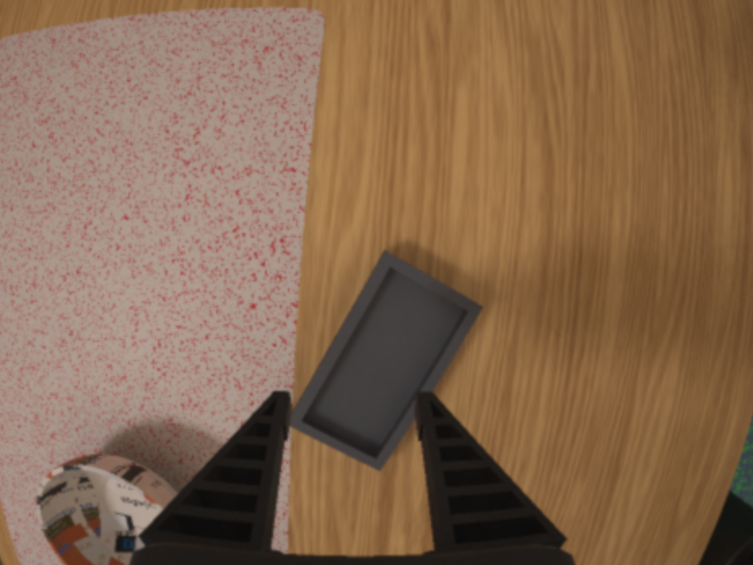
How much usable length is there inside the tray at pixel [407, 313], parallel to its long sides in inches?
4
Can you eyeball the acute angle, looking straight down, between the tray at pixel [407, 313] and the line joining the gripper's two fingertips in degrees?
61
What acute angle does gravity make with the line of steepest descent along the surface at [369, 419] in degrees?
90
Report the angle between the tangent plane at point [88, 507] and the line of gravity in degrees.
46
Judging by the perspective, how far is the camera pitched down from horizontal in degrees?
83
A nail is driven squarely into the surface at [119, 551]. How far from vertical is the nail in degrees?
47
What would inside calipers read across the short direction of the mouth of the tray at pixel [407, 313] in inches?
2
